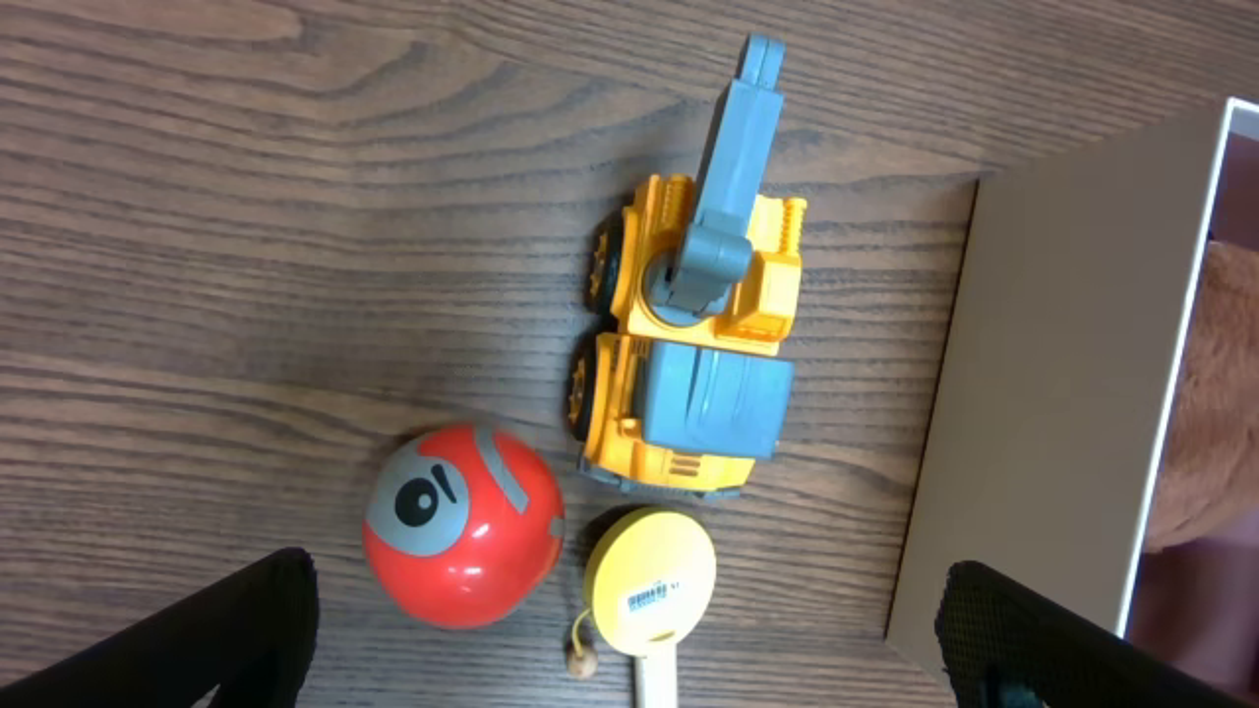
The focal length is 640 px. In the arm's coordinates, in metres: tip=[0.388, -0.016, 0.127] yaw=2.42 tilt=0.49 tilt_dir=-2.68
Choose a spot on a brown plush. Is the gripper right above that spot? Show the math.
Brown plush: at (1208, 478)
Where the gripper would land: (556, 446)
Offset right in the image ≈ 0.181 m
Offset up in the image ≈ -0.001 m
Image right, in the arm's axes = (cos(yaw), sin(yaw)) = (cos(2.42), sin(2.42)) = (-0.751, 0.661)
Image up, in the arm's axes = (-sin(yaw), cos(yaw)) = (-0.661, -0.751)
Move = offset right * image right + offset up * image up = 0.181 * (-0.751, 0.661) + (-0.001) * (-0.661, -0.751) = (-0.135, 0.120) m
Target = tip + move = (0.388, -0.016) + (-0.135, 0.120) = (0.253, 0.104) m
Length of the move = sqrt((-0.135)^2 + 0.120^2) = 0.181 m
Lined up (within 0.02 m)? 0.181 >= 0.02, so no
